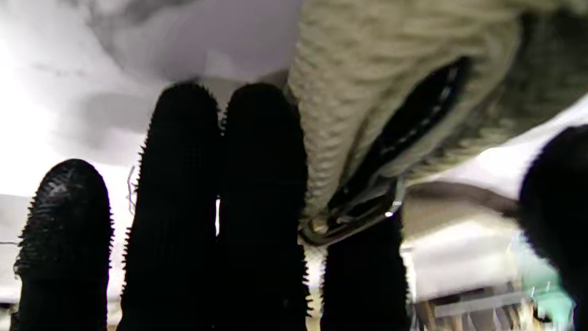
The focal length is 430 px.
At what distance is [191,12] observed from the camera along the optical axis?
8.9 centimetres

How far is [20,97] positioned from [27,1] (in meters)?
0.032

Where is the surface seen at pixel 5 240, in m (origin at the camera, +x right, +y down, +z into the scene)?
(-0.135, 0.035, 0.184)

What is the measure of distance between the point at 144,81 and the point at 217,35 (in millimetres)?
23

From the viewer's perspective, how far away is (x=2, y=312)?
0.311 meters

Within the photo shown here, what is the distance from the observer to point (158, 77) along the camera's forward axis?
10.5 centimetres

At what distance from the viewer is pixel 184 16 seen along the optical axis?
0.089 meters

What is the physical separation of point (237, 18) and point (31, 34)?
4.3 cm

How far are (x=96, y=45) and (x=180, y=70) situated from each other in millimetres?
21

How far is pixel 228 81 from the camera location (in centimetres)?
11.3

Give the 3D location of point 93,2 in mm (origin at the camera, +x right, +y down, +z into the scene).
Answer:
(-39, -32, 81)

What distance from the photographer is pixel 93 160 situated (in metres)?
0.136

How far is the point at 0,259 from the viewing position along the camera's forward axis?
20.6 cm

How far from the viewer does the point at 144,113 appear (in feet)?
0.387

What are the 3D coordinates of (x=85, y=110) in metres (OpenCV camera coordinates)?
(-0.056, -0.015, 0.110)

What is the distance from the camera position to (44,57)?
0.090 metres
